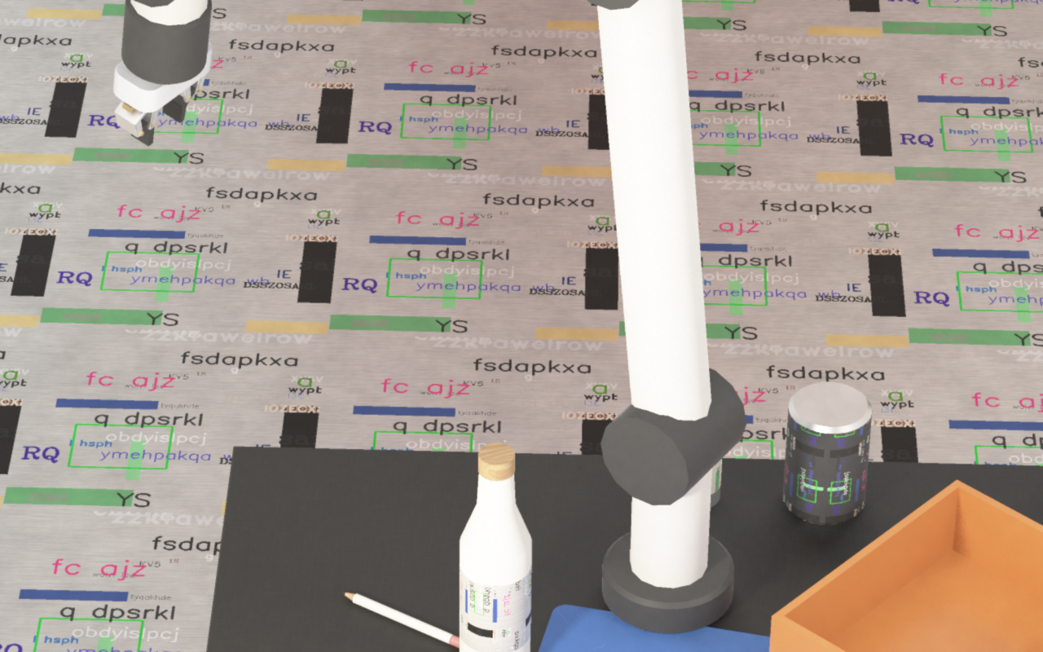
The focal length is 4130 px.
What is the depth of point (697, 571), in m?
3.557
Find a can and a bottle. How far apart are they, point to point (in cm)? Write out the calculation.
Can: at (827, 453), depth ≈ 363.1 cm
Bottle: at (495, 562), depth ≈ 341.6 cm
Gap across the image ≈ 30.2 cm
Depth gap = 363.1 − 341.6 = 21.5 cm
Straight-line distance = √(gap across the image² + depth gap²) = √(30.2² + 21.5²) = 37.1 cm
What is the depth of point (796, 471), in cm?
365.9
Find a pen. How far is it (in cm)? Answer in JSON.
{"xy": [404, 618], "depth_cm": 356.1}
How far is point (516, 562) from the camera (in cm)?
342.2
